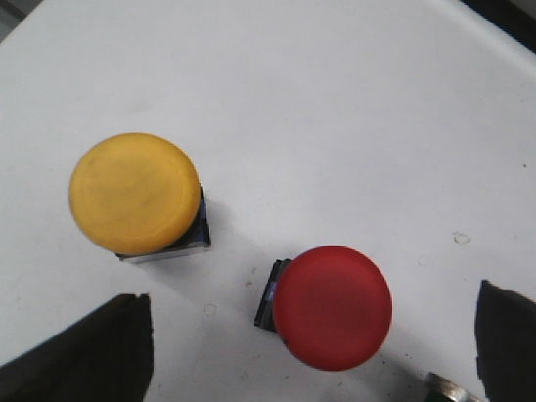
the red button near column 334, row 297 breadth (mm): 38
